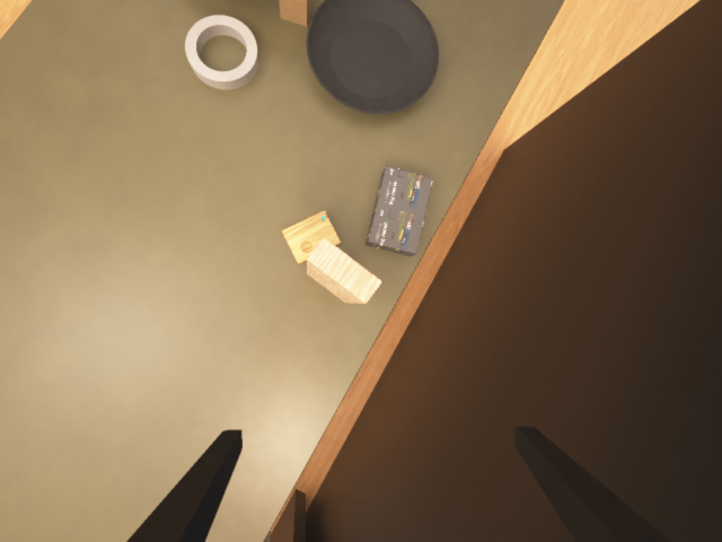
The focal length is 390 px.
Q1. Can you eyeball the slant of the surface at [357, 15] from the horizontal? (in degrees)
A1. about 26°

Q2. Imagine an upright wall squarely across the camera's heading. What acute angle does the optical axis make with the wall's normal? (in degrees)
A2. about 81°

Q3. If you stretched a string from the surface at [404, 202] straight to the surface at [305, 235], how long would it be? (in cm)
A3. about 16.5 cm

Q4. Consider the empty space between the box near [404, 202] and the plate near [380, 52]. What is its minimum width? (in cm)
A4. about 8.7 cm

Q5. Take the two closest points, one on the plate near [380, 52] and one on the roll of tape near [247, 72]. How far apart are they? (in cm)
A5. about 7.7 cm

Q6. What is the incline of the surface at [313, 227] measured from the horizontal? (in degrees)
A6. about 0°

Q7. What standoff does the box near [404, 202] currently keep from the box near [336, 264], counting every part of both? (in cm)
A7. about 6.5 cm

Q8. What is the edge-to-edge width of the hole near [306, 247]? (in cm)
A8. about 1.9 cm

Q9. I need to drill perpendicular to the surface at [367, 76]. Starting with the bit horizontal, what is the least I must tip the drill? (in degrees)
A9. about 90°

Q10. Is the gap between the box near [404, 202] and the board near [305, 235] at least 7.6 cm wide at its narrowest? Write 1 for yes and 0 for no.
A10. 0

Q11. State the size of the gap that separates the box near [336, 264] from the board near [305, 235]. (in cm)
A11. about 0.6 cm

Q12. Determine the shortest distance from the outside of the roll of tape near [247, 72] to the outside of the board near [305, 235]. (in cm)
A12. about 24.0 cm

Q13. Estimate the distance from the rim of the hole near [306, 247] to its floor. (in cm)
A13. about 0.8 cm

